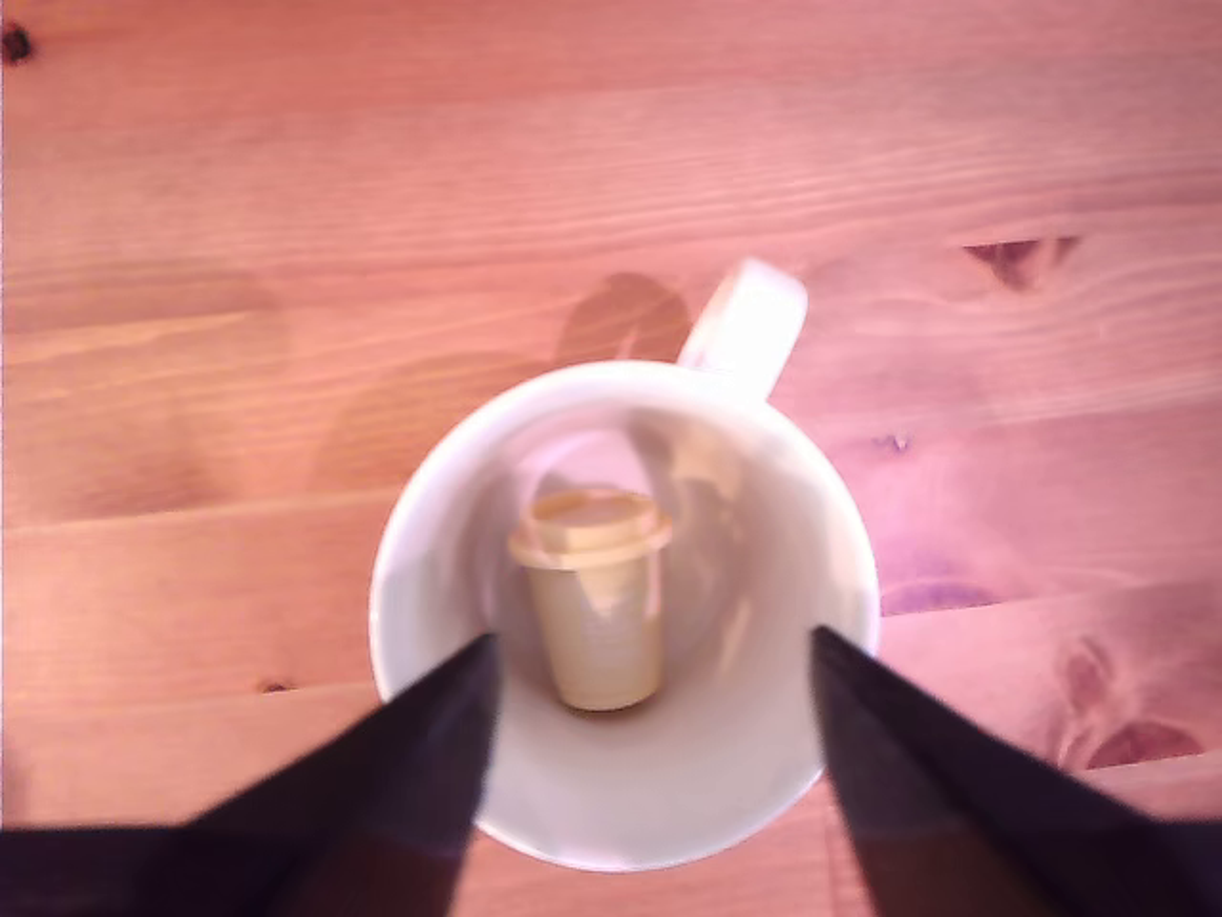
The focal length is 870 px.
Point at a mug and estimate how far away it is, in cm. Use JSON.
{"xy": [663, 782], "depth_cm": 15.7}
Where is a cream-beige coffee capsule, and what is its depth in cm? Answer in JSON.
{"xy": [587, 545], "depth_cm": 16.9}
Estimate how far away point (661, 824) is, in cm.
14.6
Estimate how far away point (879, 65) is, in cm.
22.3
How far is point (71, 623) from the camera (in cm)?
21.4
